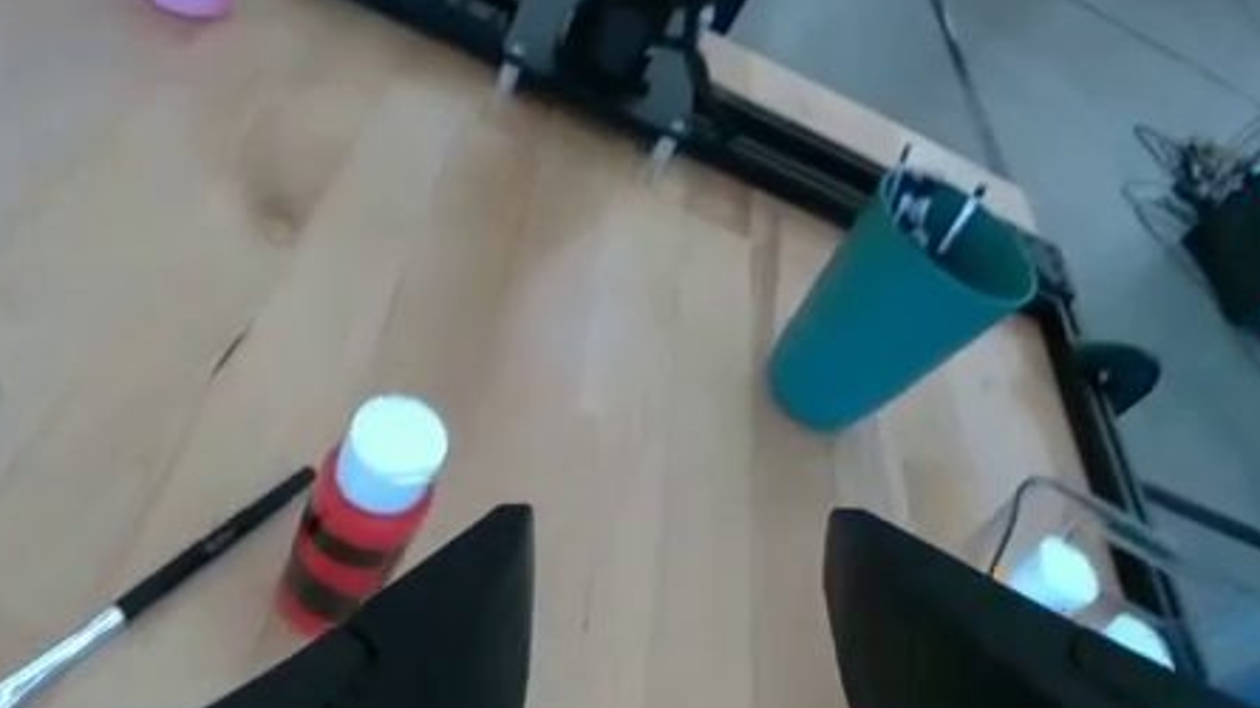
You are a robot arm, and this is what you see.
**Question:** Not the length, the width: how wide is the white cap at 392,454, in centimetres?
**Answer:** ~2.6cm.

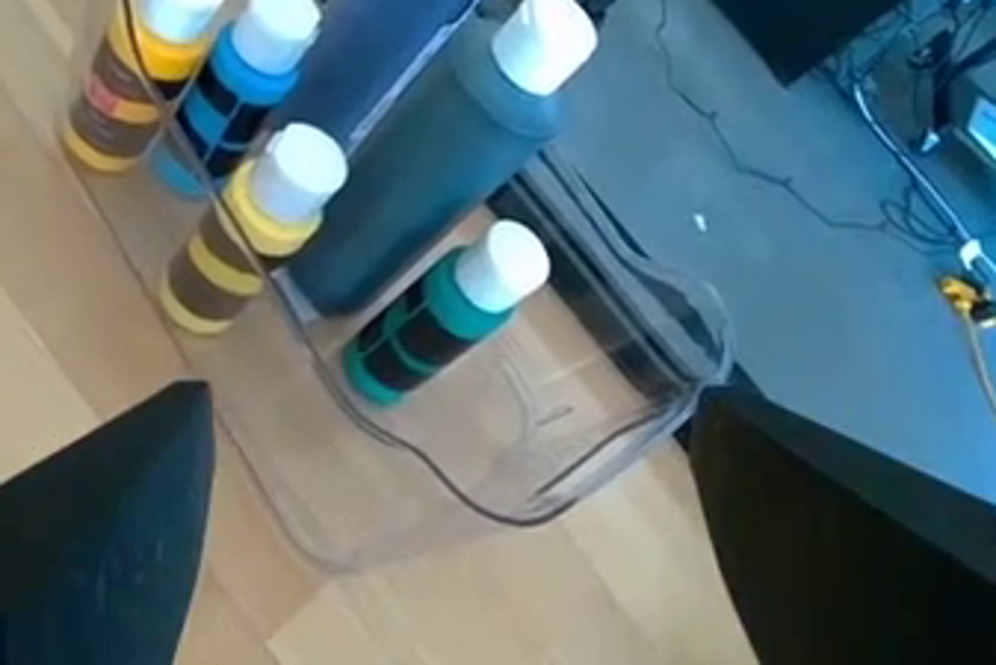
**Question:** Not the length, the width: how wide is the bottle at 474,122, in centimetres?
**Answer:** ~4.3cm.

